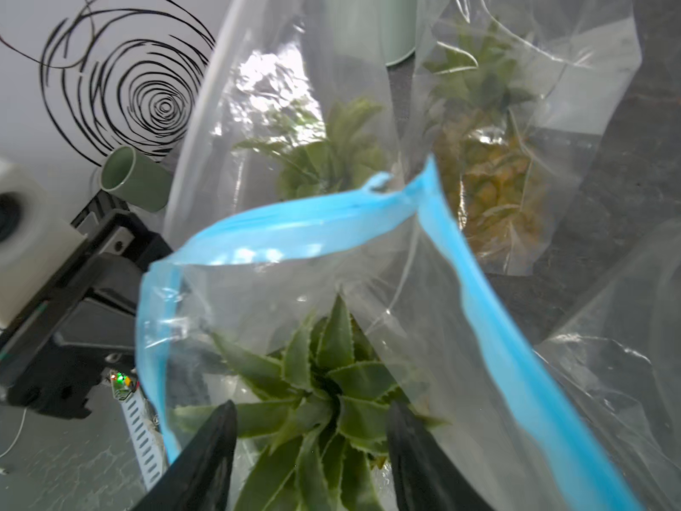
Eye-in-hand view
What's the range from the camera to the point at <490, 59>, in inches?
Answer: 9.2 in.
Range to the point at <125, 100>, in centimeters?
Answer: It's 47.2 cm away.
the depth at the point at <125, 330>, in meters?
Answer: The depth is 0.122 m.
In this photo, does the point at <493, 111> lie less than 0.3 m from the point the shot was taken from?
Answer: Yes
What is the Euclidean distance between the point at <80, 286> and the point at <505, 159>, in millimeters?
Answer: About 285 mm, straight-line.
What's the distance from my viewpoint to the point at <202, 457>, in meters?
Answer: Looks like 0.066 m.
